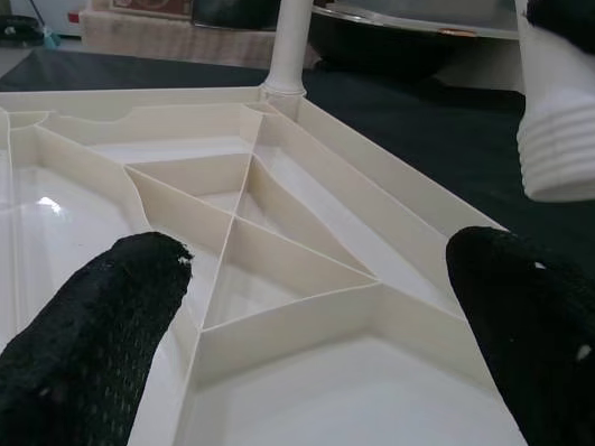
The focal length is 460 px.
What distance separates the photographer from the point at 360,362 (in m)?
0.237

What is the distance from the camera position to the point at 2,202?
0.919 ft

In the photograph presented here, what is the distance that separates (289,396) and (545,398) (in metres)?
0.156

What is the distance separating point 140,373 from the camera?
0.260ft

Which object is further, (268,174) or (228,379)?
(268,174)

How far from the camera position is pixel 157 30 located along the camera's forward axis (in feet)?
2.961

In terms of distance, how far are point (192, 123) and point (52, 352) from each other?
0.406 metres

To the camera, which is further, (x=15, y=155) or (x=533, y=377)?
(x=15, y=155)

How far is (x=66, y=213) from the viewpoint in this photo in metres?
0.284

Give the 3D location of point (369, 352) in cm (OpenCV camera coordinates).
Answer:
(3.7, 6.8, 24.4)

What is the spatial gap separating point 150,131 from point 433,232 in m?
0.273

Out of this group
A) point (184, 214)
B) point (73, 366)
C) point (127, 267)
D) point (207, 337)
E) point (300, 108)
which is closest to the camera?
point (73, 366)

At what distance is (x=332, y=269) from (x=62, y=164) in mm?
215

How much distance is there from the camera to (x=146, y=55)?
91.9 cm

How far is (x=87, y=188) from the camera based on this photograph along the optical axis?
31.1 centimetres

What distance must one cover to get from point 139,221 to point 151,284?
0.210 metres

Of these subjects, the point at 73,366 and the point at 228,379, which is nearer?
the point at 73,366

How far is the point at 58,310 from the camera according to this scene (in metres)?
0.067

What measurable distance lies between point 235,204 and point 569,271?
0.272 meters

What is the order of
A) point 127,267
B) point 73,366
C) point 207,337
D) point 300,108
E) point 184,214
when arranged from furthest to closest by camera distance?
point 300,108, point 184,214, point 207,337, point 127,267, point 73,366

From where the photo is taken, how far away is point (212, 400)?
201 mm

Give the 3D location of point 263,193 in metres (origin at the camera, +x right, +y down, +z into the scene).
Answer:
(-0.026, -0.022, 0.344)

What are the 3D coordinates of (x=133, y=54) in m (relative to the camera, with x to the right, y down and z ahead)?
(-0.336, -0.346, 0.910)
